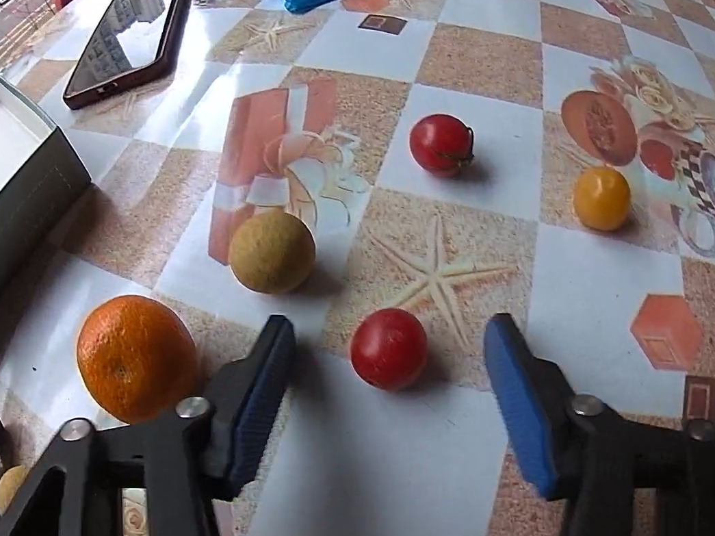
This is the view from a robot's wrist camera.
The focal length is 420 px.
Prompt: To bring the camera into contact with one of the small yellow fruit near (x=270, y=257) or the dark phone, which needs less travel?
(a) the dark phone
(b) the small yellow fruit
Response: b

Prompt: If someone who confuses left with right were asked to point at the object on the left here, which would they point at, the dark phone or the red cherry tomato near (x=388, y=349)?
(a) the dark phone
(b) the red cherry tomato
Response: b

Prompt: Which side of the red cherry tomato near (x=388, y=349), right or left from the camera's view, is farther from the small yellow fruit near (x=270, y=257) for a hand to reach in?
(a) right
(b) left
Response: a

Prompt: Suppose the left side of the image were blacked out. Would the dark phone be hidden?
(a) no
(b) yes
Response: b

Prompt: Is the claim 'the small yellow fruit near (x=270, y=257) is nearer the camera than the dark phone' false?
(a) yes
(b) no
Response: b

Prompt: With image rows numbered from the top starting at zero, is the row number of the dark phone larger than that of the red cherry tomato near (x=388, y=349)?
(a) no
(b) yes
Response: a

